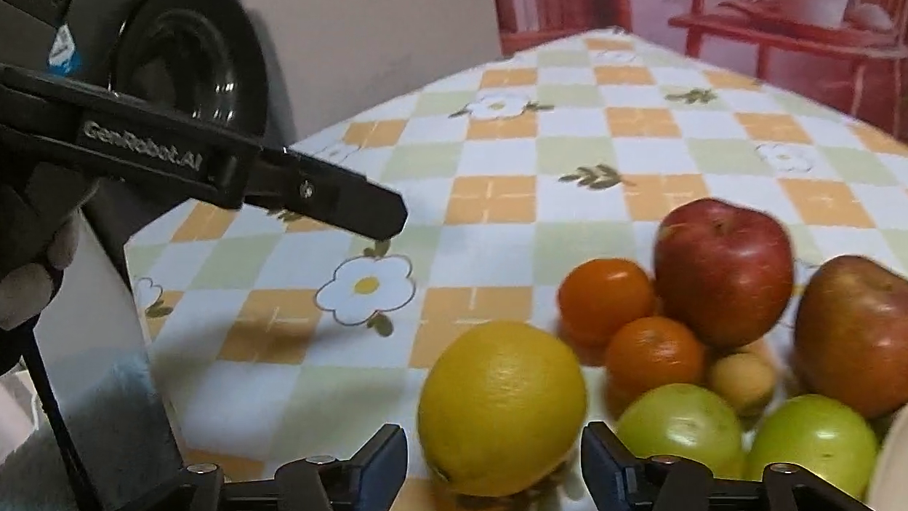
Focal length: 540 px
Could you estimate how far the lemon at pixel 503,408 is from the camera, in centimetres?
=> approximately 14.3 cm
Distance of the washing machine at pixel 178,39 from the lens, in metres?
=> approximately 0.922 m
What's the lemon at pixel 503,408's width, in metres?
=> approximately 0.048 m
